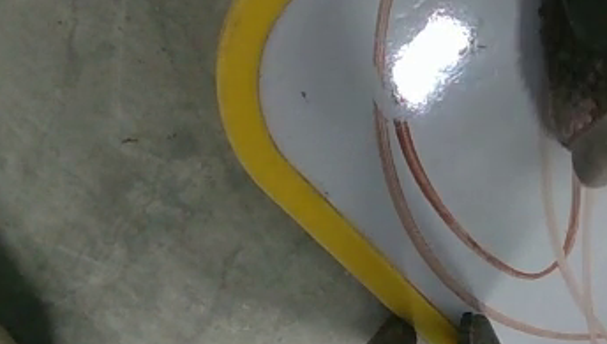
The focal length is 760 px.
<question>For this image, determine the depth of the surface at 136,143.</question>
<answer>It's 12.7 cm away.</answer>
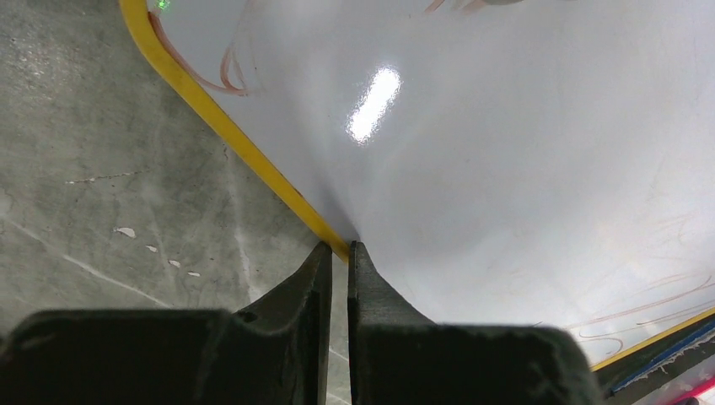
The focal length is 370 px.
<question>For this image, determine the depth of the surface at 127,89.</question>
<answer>It's 10.1 cm away.</answer>
